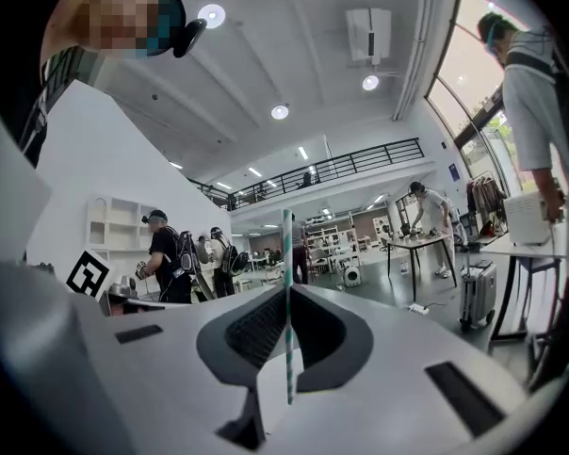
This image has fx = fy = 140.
From the lens, the surface at (390,177) is about 390 cm away.
Taking depth into account, the surface at (354,154) and the surface at (202,178) are 844 cm apart.
Measured from the camera, the surface at (199,121) is 481 cm away.
